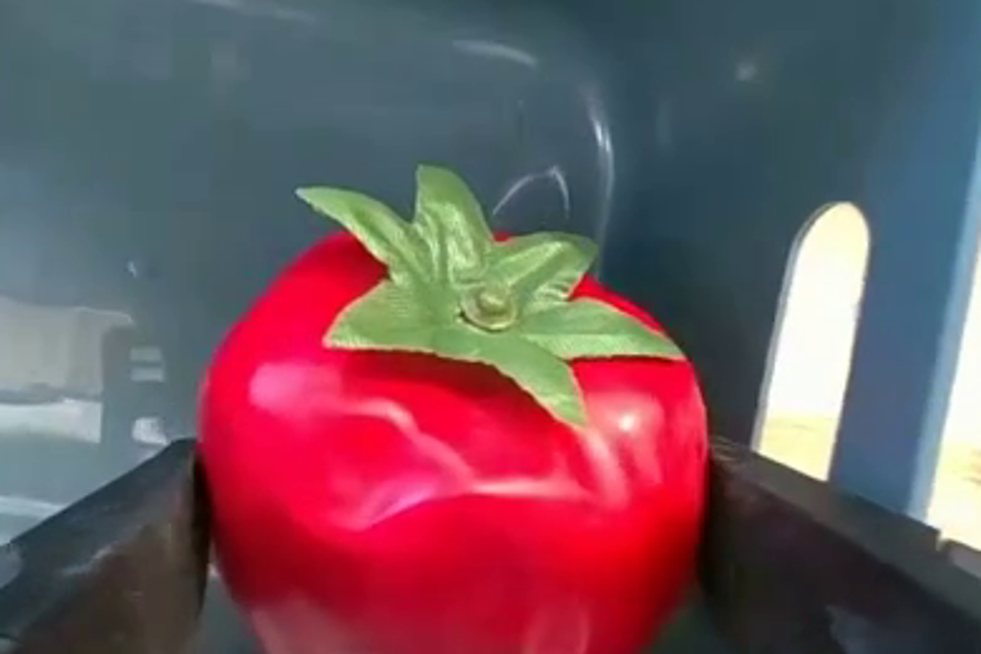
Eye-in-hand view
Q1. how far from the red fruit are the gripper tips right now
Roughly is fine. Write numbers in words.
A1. two centimetres

